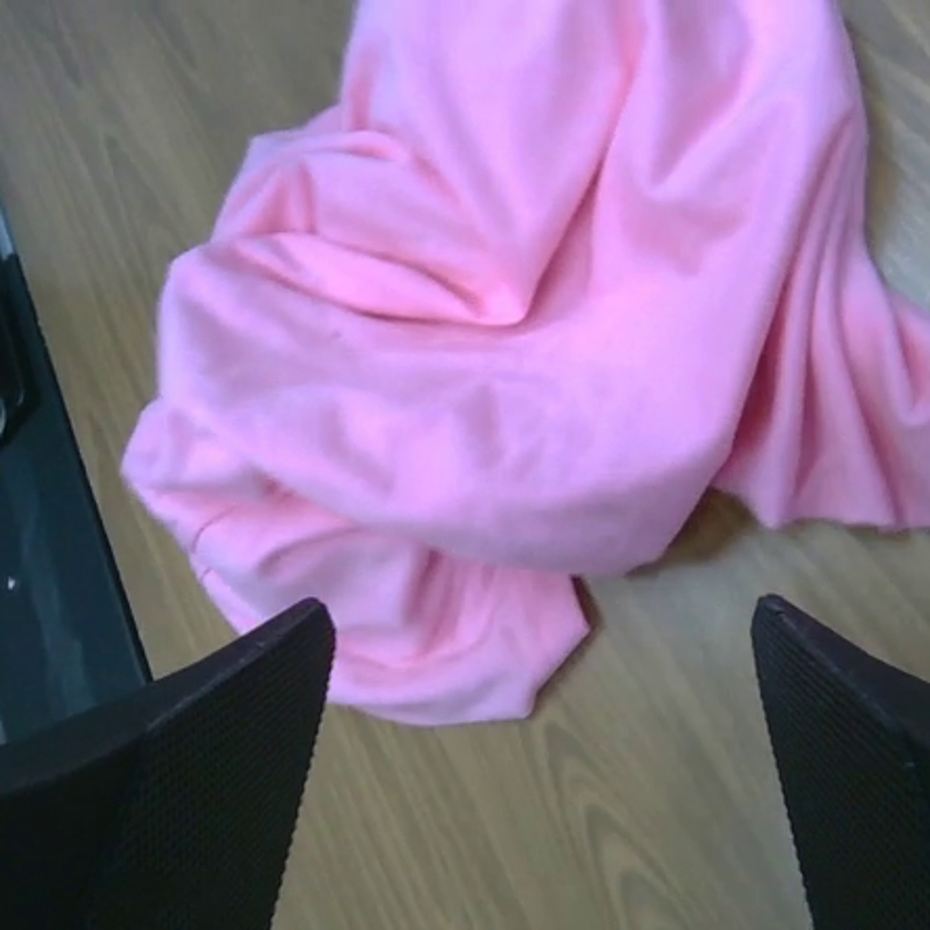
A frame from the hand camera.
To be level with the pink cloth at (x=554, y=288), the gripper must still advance 14.4 centimeters.
